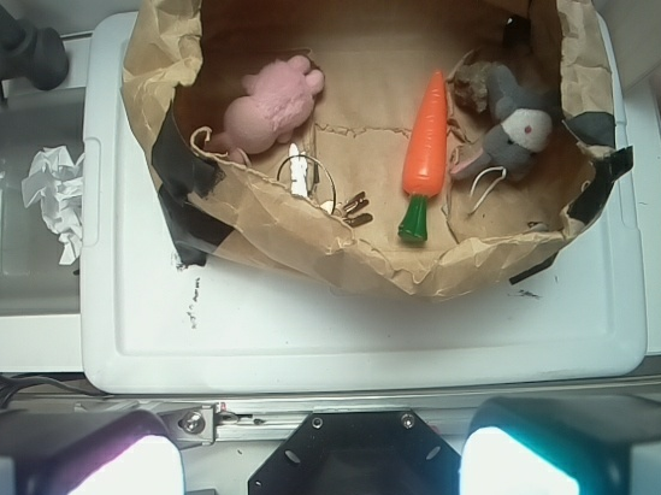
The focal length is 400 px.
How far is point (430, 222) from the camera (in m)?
0.29
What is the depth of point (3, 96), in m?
0.31
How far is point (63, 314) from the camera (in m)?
0.31
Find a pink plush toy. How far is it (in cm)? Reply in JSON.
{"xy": [279, 102], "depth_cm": 25.7}
